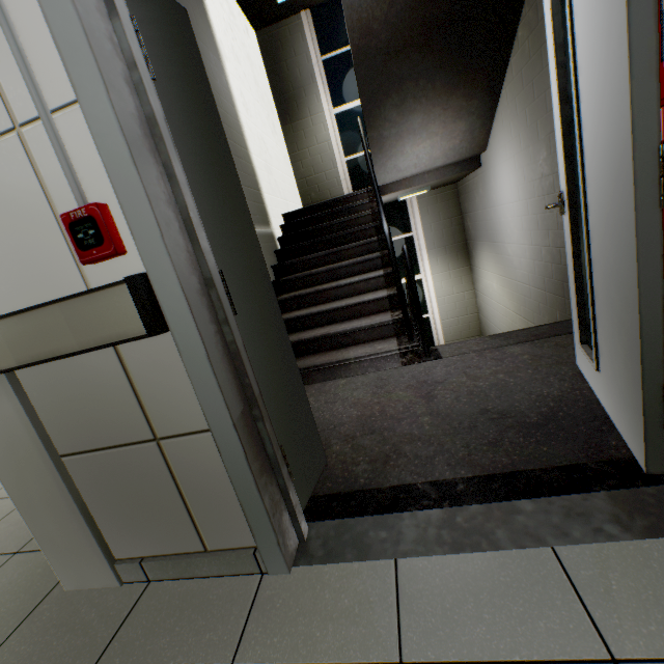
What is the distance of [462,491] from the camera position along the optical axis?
136 centimetres

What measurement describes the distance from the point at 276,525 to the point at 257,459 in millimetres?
257

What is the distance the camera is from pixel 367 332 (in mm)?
3018

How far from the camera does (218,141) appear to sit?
134 cm

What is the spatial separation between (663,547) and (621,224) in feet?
3.25

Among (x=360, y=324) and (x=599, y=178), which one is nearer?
(x=599, y=178)

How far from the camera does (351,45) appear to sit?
9.70 feet

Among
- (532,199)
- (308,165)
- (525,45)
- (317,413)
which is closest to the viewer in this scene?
(317,413)

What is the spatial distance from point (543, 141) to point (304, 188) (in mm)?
4583

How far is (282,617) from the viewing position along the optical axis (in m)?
1.07

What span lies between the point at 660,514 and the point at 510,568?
522 millimetres

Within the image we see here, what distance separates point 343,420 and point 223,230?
1.40 meters

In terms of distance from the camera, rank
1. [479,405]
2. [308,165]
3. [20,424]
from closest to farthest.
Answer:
[20,424]
[479,405]
[308,165]

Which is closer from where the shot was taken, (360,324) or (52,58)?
(52,58)

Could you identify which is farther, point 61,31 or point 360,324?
point 360,324

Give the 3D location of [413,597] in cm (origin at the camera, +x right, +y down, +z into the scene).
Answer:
(25, 82, 103)

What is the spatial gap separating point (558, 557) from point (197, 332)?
1301 mm

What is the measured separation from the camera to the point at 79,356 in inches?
43.4

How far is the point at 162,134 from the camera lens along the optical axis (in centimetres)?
98

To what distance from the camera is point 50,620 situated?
4.24ft

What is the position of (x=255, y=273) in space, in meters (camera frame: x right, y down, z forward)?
(-0.33, -0.25, 1.44)

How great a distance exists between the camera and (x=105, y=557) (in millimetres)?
1325

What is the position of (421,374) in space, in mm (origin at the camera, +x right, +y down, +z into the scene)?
(679, 318, 2512)
